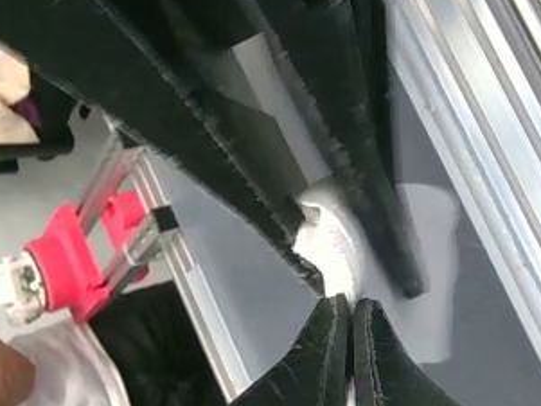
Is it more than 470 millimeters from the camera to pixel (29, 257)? Yes
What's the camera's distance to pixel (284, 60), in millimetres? 133 millimeters
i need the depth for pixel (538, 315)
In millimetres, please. 433 millimeters
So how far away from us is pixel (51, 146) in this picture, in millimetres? 2051 millimeters
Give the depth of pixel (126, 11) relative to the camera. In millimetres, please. 127 millimeters
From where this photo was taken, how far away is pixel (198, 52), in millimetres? 155 millimeters
